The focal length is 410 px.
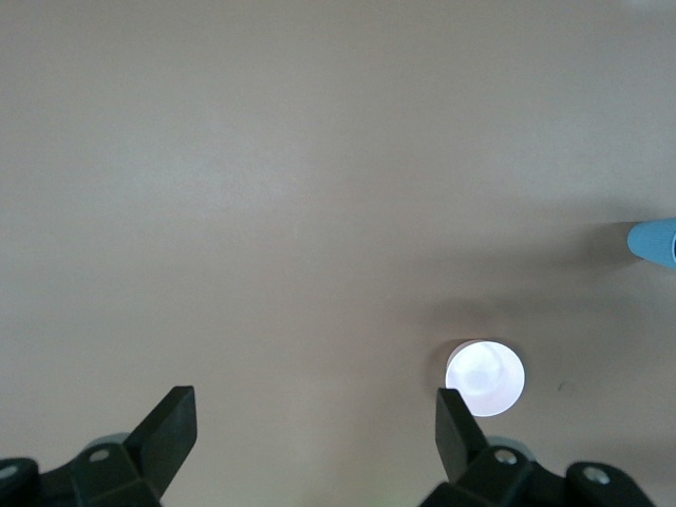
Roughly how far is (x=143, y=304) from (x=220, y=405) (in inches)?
8.11

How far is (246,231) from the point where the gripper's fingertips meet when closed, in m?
0.502

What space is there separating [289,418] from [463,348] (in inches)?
11.92

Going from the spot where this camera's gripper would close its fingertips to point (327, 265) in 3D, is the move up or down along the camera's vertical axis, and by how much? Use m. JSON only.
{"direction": "up", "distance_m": 0.050}

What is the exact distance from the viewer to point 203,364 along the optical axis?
2.180 ft

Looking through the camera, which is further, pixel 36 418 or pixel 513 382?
pixel 36 418

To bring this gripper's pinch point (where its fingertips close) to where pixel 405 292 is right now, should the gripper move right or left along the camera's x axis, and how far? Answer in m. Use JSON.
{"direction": "right", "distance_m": 0.110}

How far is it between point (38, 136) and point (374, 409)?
68.0 centimetres

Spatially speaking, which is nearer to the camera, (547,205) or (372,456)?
(547,205)

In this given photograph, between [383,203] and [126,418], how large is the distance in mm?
555

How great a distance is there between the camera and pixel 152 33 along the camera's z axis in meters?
0.604

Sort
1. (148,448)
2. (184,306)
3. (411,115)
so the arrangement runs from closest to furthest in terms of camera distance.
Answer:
(148,448) → (411,115) → (184,306)

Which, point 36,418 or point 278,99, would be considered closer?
point 278,99

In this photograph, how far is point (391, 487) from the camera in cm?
68.2

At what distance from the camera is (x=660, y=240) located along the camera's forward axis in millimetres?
544

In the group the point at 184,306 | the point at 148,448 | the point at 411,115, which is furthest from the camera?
the point at 184,306

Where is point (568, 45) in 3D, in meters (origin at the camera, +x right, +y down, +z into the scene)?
(0.332, -0.310, 0.592)

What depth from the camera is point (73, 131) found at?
24.58 inches

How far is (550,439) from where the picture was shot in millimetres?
666

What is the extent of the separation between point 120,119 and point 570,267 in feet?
2.392

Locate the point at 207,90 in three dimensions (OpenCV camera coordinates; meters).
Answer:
(-0.201, -0.252, 0.612)

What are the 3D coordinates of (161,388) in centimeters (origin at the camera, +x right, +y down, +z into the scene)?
(-29.7, 21.5, 67.1)

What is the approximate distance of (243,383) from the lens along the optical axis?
667 millimetres

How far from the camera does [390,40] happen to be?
23.51 inches

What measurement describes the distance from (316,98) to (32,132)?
0.442 m

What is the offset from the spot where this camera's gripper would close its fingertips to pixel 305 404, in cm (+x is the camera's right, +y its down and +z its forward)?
(-4.8, 17.6, 50.4)

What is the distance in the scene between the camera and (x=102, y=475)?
10.2cm
